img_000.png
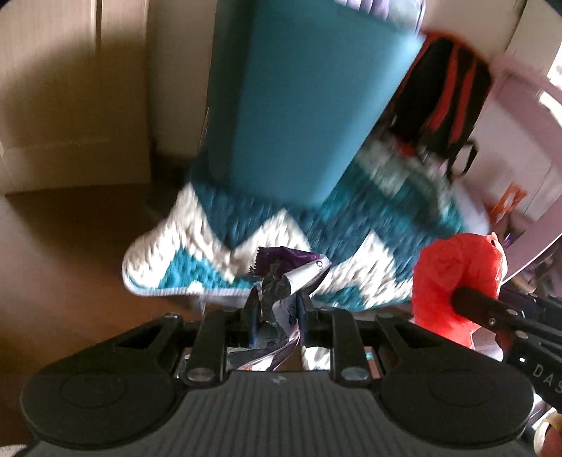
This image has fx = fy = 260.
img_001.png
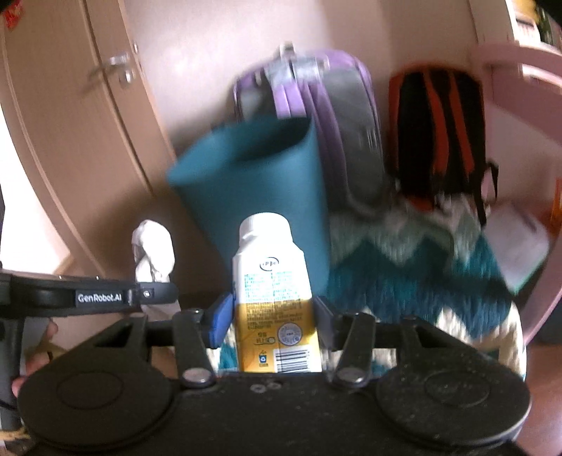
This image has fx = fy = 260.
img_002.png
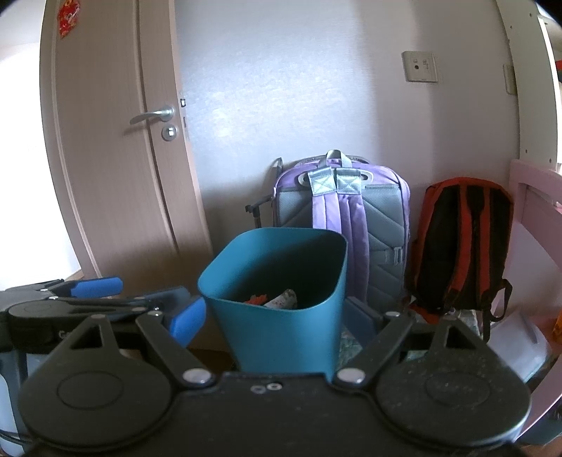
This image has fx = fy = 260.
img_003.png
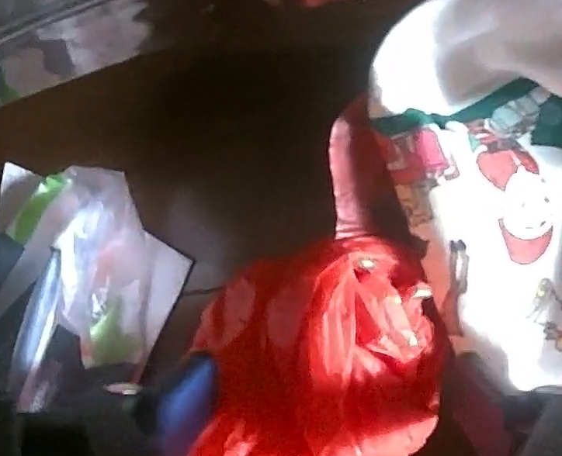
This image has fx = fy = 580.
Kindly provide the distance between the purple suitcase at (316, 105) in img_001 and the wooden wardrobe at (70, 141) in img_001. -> 88.6 cm
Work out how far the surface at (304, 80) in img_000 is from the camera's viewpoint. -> 22.0 cm
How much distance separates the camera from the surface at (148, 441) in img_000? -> 3.5 cm
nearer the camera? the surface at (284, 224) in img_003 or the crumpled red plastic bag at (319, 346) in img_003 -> the crumpled red plastic bag at (319, 346) in img_003
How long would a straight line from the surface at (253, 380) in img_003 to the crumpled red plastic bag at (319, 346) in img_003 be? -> 2.0 cm
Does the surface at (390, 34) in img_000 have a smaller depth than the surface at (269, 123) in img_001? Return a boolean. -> true
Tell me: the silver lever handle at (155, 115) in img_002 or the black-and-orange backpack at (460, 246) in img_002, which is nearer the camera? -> the black-and-orange backpack
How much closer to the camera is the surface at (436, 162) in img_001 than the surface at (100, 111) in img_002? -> 16.3 cm
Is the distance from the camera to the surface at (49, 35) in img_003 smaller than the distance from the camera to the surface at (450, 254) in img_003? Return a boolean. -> true
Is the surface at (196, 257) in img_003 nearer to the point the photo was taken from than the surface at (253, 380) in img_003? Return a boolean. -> false
